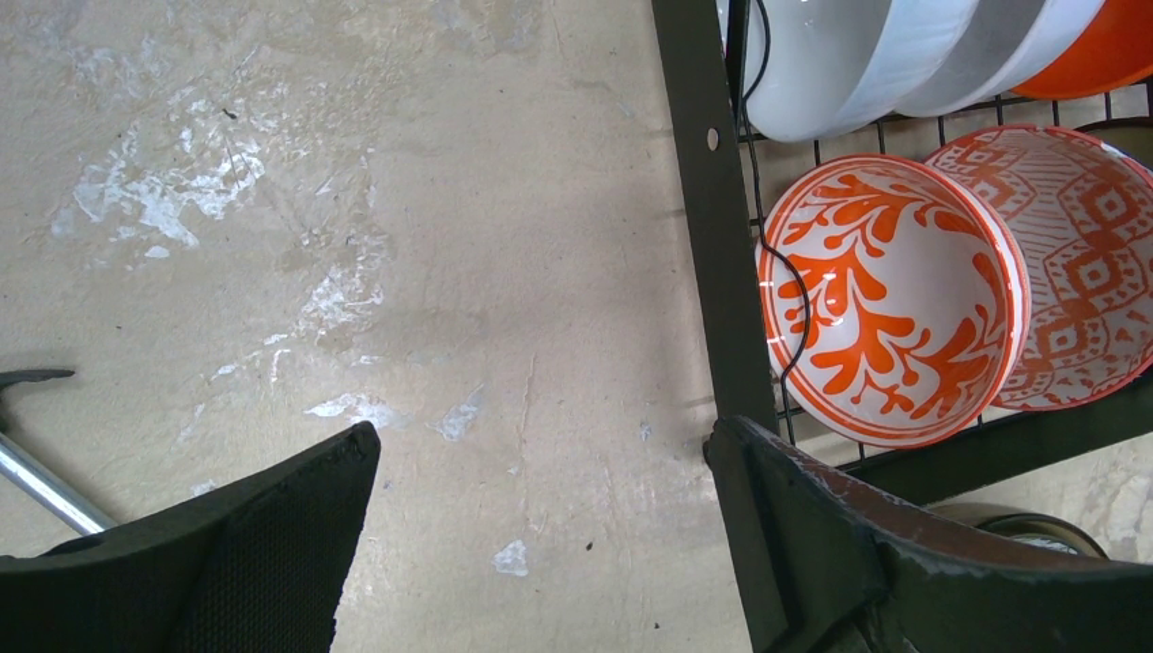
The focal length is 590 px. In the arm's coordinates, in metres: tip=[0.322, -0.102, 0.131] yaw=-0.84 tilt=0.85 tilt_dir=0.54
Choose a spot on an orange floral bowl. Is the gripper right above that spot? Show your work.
Orange floral bowl: at (895, 241)
Going straight down, the gripper lands at: (509, 387)
Error right in the image ≈ 0.161 m
Error up in the image ≈ 0.065 m
Image right, in the arm's axes = (cos(yaw), sin(yaw)) = (cos(-0.84), sin(-0.84)) = (0.667, -0.745)
Image up, in the arm's axes = (-sin(yaw), cos(yaw)) = (0.745, 0.667)
Move = error right × image right + error up × image up = 0.161 × (0.667, -0.745) + 0.065 × (0.745, 0.667) = (0.156, -0.077) m
New position = tip + move = (0.322, -0.102) + (0.156, -0.077) = (0.478, -0.179) m
Length of the move = √(0.156² + (-0.077)²) = 0.174 m
Lined up (within 0.02 m)? 0.174 ≥ 0.02, so no
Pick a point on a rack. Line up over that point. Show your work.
Rack: at (1010, 445)
Going straight down, the gripper lands at: (509, 387)
Error right in the image ≈ 0.224 m
Error up in the image ≈ -0.025 m
Image right, in the arm's axes = (cos(yaw), sin(yaw)) = (cos(-0.84), sin(-0.84)) = (0.667, -0.745)
Image up, in the arm's axes = (-sin(yaw), cos(yaw)) = (0.745, 0.667)
Move = error right × image right + error up × image up = 0.224 × (0.667, -0.745) + (-0.025) × (0.745, 0.667) = (0.131, -0.184) m
New position = tip + move = (0.322, -0.102) + (0.131, -0.184) = (0.453, -0.286) m
Length of the move = √(0.131² + (-0.184)²) = 0.226 m
Lined up before the move (within 0.02 m)? 0.226 ≥ 0.02, so no
